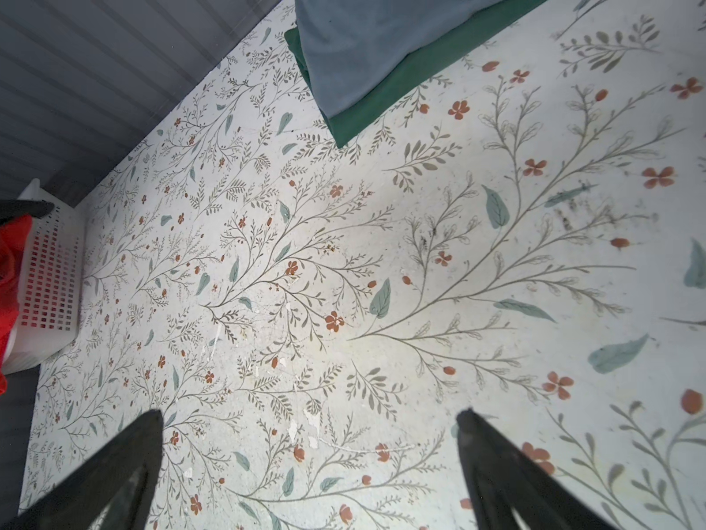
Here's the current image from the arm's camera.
I'd like to know how much farther the point at (115, 190) is than the point at (299, 421) from where the camera is. 287 millimeters
Along the viewing direction, how far away is the point at (257, 114)? 398 millimeters
The point at (47, 398) — depth? 519 millimeters
Which of these two is further from the camera: the point at (151, 293), the point at (457, 310)? The point at (151, 293)
